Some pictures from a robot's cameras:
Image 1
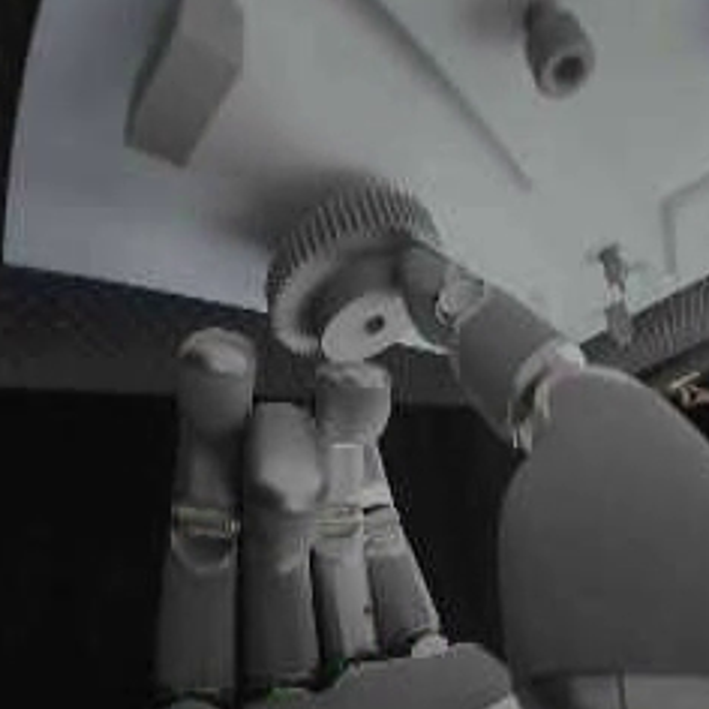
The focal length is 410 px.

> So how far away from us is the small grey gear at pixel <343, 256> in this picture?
11.3cm.
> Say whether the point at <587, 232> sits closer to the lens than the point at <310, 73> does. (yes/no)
No.
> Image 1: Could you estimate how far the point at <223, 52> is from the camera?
5.7cm.
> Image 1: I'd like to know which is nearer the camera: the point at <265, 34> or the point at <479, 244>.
The point at <265, 34>.
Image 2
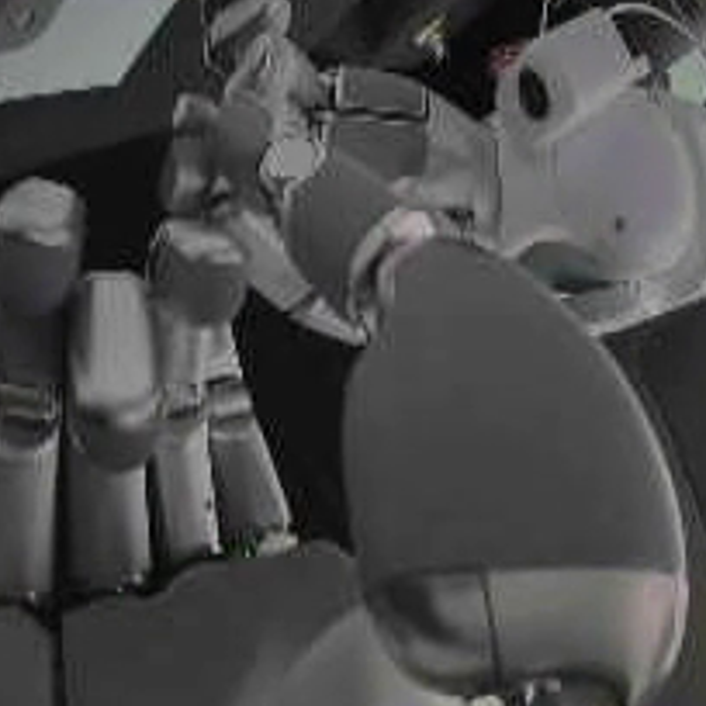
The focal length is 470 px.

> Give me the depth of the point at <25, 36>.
16.3cm.
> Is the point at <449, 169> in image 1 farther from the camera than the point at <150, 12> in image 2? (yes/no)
No.
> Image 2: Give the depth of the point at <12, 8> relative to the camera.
14.5cm.
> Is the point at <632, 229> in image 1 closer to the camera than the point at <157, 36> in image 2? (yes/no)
Yes.
